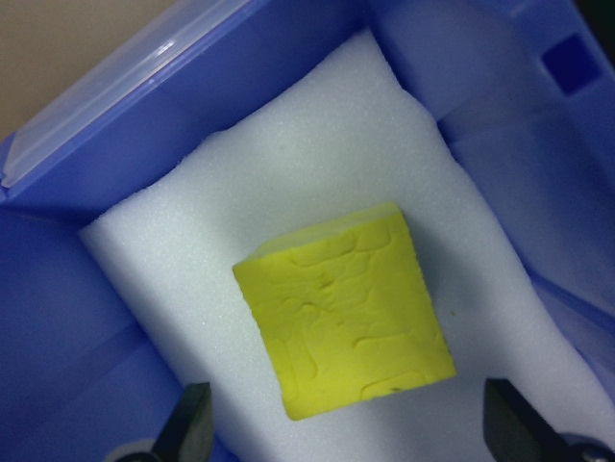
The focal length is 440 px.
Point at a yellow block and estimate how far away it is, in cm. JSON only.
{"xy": [344, 313], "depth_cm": 15.1}
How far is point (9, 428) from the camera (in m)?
0.14
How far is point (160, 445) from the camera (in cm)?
10.9
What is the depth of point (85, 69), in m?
0.24
